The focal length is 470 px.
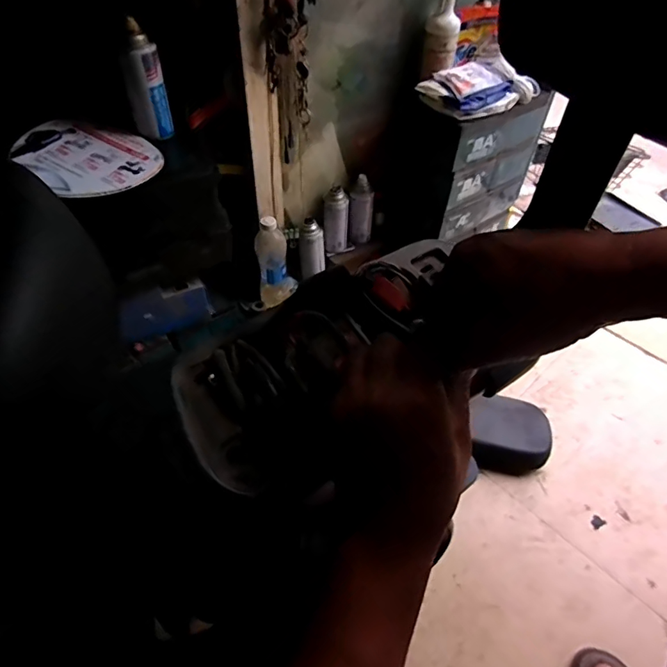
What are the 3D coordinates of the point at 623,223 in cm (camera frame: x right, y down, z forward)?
(103.9, -39.6, 168.5)

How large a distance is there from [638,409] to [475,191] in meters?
0.606

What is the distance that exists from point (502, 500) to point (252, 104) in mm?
875

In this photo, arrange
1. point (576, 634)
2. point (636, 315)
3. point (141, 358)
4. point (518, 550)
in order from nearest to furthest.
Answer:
1. point (636, 315)
2. point (576, 634)
3. point (518, 550)
4. point (141, 358)

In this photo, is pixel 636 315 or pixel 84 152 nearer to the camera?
pixel 636 315

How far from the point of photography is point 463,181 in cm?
103.5

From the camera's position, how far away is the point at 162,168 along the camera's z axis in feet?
2.477

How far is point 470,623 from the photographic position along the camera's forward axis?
2.515 feet

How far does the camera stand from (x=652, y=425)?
1.031 metres

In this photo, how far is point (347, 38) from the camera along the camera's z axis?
3.341 feet

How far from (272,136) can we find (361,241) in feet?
1.204

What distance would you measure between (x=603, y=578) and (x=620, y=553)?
7.6 cm

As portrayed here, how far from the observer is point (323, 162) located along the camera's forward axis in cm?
100.7

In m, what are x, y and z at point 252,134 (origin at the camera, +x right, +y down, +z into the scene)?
(-0.149, -0.365, 0.862)

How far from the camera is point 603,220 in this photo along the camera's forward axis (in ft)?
5.520

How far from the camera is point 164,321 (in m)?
0.953

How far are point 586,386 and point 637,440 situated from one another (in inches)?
5.85

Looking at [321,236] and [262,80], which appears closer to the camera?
[262,80]

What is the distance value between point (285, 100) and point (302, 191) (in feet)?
0.680

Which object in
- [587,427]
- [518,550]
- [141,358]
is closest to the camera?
[518,550]

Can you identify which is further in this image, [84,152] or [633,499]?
[633,499]

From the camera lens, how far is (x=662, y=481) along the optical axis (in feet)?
3.109

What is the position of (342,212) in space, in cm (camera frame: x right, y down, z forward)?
(2.1, -27.6, 107.6)
